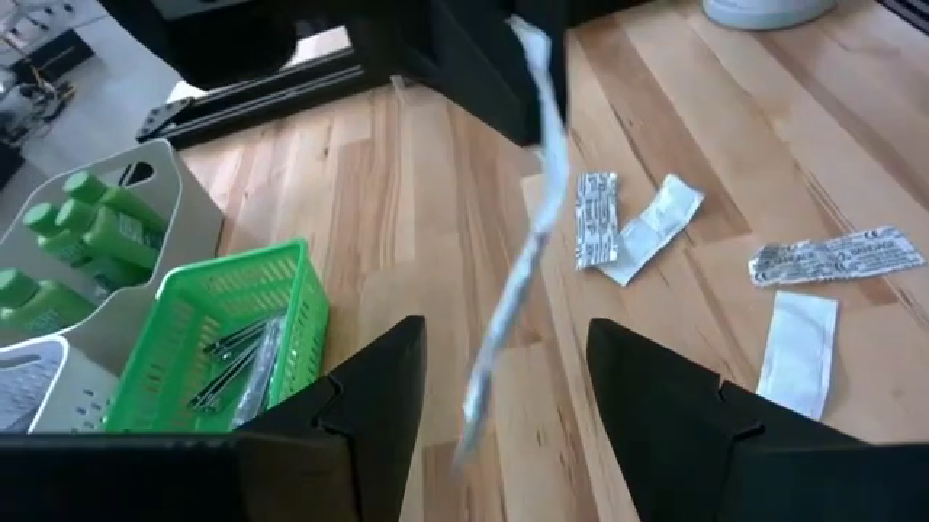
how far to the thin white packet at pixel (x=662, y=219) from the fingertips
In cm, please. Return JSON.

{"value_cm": 23.8}

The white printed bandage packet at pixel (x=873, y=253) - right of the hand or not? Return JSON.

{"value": true}

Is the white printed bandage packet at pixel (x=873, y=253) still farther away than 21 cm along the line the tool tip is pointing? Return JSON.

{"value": false}

